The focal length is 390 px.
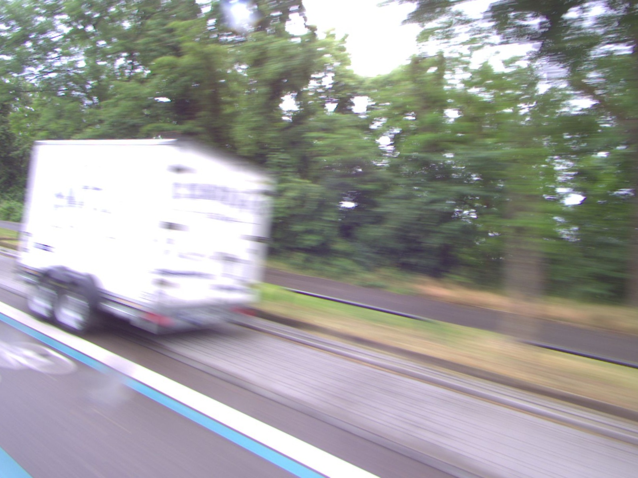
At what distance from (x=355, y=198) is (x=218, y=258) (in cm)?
1070

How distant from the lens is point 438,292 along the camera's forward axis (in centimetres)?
1141

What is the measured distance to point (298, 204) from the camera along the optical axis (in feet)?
47.2

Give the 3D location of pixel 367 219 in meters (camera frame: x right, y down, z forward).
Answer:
(1.81, -0.70, 14.44)

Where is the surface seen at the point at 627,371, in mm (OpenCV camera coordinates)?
(4361, 1804, 5277)

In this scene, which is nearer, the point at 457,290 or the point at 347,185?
the point at 457,290

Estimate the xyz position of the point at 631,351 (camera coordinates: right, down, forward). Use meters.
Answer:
(6.01, 2.07, 7.20)

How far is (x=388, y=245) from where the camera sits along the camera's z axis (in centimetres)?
1276

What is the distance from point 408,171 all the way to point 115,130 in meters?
13.6

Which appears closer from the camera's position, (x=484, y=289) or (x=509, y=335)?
(x=509, y=335)

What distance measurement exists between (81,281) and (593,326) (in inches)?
409

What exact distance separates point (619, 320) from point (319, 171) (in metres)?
11.1

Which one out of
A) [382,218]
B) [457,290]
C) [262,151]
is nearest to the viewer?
[457,290]

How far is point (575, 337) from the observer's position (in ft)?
25.8

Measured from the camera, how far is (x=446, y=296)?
11.1 m

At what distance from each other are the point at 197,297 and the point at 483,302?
26.4 feet

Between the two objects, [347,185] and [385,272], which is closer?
[385,272]

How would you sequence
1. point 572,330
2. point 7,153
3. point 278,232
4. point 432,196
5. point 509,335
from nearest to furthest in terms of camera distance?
point 509,335 → point 572,330 → point 432,196 → point 278,232 → point 7,153

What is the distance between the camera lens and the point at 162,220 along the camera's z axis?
4.76m

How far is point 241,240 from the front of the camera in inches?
233

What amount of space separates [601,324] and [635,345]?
4.57 ft

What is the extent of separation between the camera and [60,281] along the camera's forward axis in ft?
17.5

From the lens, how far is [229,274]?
18.9ft
